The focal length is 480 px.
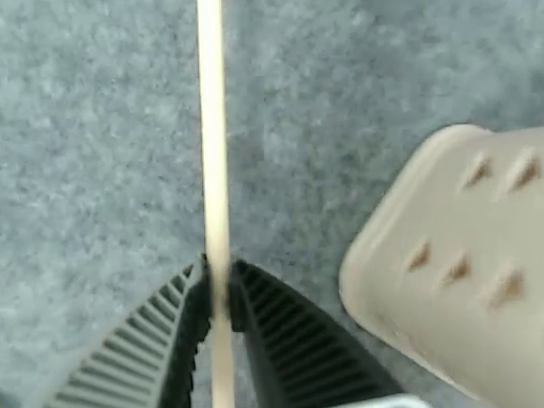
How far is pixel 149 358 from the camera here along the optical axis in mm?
93

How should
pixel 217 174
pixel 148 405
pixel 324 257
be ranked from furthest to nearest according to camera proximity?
pixel 324 257, pixel 217 174, pixel 148 405

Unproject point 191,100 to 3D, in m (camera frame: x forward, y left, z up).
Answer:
(0.153, 0.025, 0.032)

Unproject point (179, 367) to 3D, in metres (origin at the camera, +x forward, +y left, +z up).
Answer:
(0.098, 0.019, -0.033)

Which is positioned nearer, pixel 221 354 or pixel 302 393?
pixel 302 393

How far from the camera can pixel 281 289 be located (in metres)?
0.117

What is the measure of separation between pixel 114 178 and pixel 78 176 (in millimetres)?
11

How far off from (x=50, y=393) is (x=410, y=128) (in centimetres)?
13.6

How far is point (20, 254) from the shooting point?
5.99 inches

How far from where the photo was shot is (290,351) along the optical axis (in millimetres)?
98

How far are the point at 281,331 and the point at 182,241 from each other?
65 mm

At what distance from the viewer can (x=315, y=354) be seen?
0.096 meters

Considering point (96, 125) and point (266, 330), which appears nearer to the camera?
point (266, 330)

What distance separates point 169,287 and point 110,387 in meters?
0.030

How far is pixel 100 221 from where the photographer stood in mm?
154

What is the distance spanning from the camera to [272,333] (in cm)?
10.4

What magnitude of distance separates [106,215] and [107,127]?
0.028 meters

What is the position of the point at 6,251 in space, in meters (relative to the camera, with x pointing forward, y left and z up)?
(0.151, 0.084, -0.015)

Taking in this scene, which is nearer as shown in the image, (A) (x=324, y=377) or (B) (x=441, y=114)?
(A) (x=324, y=377)

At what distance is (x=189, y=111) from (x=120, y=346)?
0.269ft

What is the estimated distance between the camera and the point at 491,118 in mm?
173

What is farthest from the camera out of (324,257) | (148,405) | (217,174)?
(324,257)

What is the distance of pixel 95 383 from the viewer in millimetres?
87
